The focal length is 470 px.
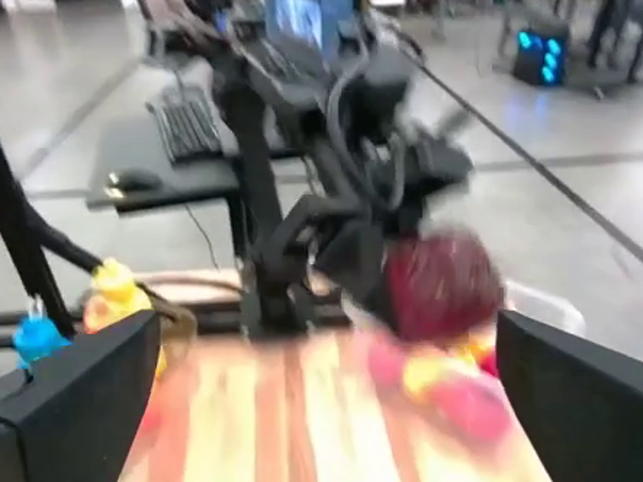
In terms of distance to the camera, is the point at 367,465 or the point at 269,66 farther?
the point at 367,465

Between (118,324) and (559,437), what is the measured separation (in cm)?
8.6

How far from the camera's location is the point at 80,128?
392.4 centimetres

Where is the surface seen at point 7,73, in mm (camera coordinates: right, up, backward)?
(-3498, 1873, -4996)

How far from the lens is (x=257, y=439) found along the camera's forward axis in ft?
2.04

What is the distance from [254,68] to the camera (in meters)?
0.52

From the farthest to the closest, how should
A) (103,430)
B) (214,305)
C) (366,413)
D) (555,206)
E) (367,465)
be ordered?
(555,206) > (214,305) > (366,413) > (367,465) > (103,430)

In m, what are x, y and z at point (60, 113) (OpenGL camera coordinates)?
(-2.388, 1.161, -4.135)

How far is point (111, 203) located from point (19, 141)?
3.38m

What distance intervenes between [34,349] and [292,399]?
34.8 centimetres

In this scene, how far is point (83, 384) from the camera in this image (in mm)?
70

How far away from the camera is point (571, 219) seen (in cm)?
282.5

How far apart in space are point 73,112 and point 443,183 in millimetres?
4624

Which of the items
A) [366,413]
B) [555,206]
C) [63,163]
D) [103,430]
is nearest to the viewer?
[103,430]

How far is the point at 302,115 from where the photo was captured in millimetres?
420

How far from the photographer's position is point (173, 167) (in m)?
1.20

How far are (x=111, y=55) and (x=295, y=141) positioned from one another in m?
5.88

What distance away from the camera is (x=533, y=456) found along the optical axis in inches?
24.00

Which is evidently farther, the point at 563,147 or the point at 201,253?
the point at 563,147

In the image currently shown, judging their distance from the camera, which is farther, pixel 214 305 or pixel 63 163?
pixel 63 163

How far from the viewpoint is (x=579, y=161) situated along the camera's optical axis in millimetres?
3490

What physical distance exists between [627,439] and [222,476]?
59.4 cm

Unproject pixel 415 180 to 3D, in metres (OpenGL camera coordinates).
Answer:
(0.070, 0.045, -0.364)
